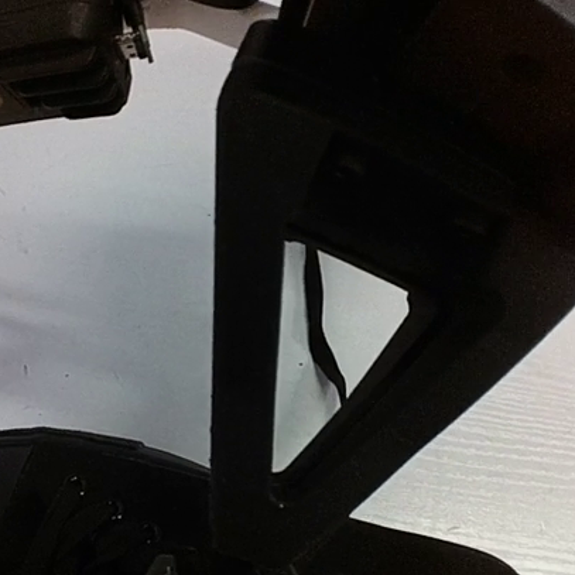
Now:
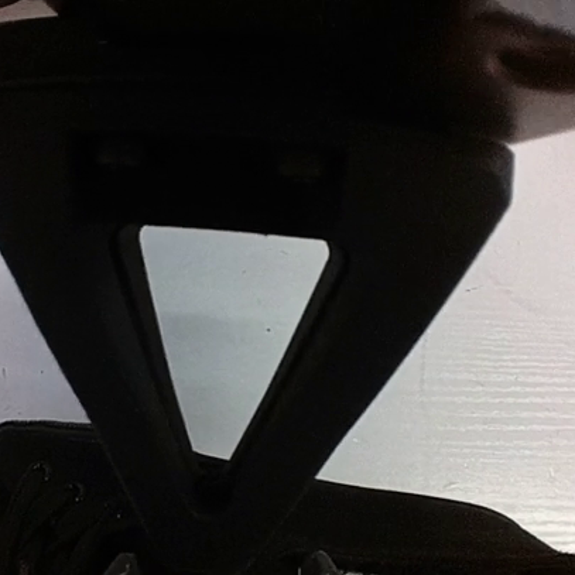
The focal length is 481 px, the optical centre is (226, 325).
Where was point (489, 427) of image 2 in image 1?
[493, 479]
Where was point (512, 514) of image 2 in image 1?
[508, 562]
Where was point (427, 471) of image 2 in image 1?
[435, 514]
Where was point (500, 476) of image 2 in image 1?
[498, 525]
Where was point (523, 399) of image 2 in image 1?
[525, 456]
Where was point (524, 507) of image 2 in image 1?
[516, 555]
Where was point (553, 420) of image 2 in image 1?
[548, 478]
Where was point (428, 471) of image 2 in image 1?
[436, 514]
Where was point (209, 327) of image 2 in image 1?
hidden
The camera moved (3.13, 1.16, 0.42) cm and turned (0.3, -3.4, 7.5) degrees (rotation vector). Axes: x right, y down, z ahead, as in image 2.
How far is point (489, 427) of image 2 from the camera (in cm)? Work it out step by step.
In image 1: (493, 479)
Lens distortion: too large to triangulate
Estimated depth ≈ 17.6 cm
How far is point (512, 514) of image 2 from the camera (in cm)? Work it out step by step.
In image 1: (508, 562)
Lens distortion: too large to triangulate
Estimated depth ≈ 15.7 cm
